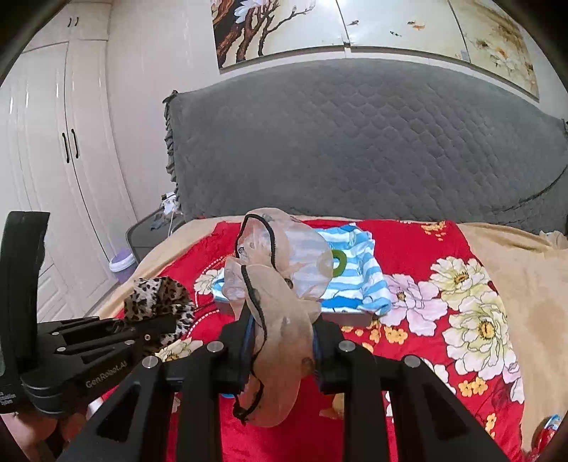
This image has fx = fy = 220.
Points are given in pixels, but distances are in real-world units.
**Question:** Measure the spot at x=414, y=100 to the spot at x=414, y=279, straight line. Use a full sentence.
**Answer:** Going straight from the spot at x=414, y=100 to the spot at x=414, y=279 covers 60.1 cm.

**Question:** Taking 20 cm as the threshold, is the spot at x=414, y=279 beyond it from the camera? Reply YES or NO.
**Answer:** YES

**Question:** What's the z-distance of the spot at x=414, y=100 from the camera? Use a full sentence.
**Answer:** Looking through the camera, the spot at x=414, y=100 is about 50.4 cm away.

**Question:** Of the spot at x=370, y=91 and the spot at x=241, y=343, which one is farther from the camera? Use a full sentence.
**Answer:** From the camera's viewpoint, the farther of the spot at x=241, y=343 and the spot at x=370, y=91 is the spot at x=370, y=91.

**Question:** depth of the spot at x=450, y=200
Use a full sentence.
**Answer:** From the lens, the spot at x=450, y=200 is about 59.6 cm away.

